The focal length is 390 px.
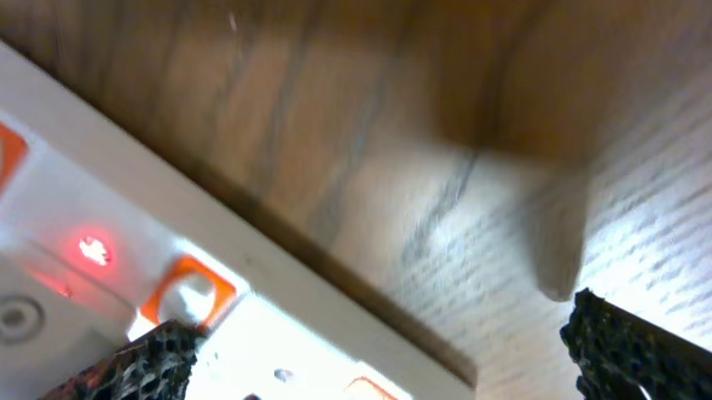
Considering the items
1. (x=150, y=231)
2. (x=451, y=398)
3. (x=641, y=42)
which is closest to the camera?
(x=641, y=42)

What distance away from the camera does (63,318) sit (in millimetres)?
79

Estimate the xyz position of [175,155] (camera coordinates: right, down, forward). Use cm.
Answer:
(-4.7, -1.2, 10.2)

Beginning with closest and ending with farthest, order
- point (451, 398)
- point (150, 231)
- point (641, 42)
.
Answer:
point (641, 42), point (150, 231), point (451, 398)

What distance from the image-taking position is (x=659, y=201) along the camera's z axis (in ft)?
0.271

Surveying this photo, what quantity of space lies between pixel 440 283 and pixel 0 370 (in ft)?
0.312

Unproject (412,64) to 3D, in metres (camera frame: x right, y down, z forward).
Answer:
(0.012, -0.027, 0.079)

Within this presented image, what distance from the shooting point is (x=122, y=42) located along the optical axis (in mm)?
89

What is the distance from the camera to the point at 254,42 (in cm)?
8.3

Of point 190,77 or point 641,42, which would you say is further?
point 190,77

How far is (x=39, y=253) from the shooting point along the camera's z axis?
90 millimetres

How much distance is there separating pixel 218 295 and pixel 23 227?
0.046 m

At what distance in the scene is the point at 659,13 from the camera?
0.216ft

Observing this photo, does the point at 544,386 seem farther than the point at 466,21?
Yes

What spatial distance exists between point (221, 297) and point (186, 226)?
1.9cm

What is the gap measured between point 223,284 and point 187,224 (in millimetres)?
16

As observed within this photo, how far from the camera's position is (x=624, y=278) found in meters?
0.094

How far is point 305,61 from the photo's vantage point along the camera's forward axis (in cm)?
8.3

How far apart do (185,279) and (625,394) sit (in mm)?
93

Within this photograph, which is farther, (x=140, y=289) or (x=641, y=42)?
(x=140, y=289)

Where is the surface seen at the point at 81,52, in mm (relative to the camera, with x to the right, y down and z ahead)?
(-65, -35, 92)

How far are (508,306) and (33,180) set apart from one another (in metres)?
0.119

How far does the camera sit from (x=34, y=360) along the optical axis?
0.247 feet
